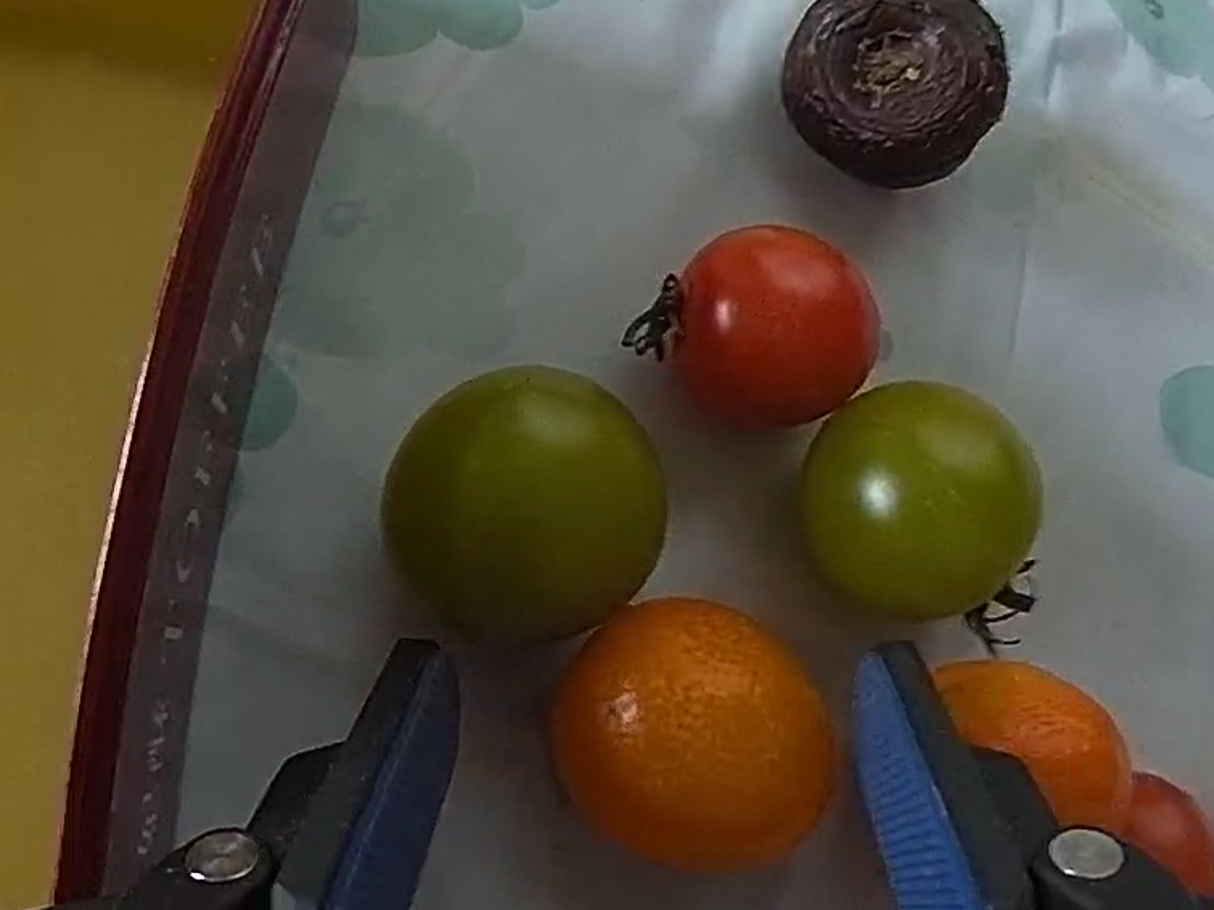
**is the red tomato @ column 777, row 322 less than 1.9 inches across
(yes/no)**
yes

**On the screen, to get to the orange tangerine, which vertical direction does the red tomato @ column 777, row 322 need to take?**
down

